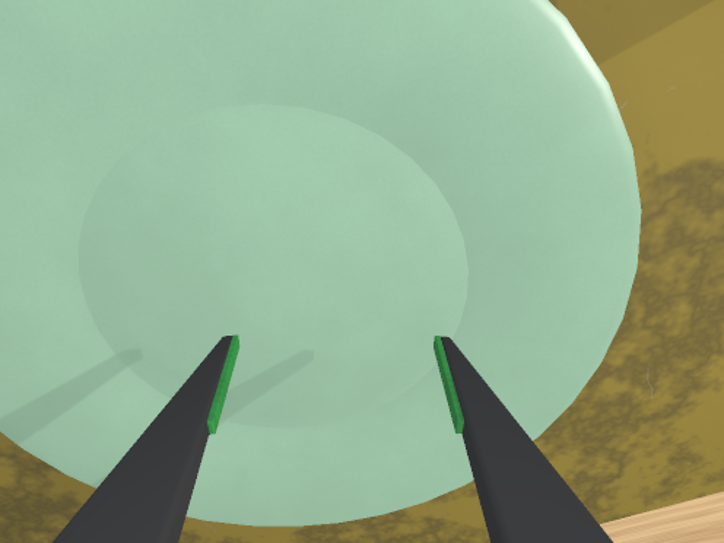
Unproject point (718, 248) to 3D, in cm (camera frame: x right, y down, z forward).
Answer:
(12.9, -0.8, 17.4)

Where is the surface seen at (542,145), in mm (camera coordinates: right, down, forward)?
(51, -36, 136)

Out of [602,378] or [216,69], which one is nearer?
[216,69]

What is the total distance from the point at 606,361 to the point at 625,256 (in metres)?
0.068

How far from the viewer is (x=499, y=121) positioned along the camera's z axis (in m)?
0.133

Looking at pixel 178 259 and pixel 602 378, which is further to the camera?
pixel 602 378

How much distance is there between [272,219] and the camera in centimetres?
15.4

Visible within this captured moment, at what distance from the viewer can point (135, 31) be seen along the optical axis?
116mm

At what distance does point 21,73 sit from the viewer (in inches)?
4.66

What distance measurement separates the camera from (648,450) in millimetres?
234

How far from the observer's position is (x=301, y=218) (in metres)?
0.154

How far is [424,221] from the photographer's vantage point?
15.7 cm

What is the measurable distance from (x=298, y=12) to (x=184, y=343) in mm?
122

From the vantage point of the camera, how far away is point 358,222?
6.15 inches

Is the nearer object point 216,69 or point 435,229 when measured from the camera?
point 216,69

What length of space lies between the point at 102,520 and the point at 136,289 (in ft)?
0.296

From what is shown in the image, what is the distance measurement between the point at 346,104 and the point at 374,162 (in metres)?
0.020

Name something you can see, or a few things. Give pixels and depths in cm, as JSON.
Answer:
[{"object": "plate", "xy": [254, 199], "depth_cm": 15.0}]
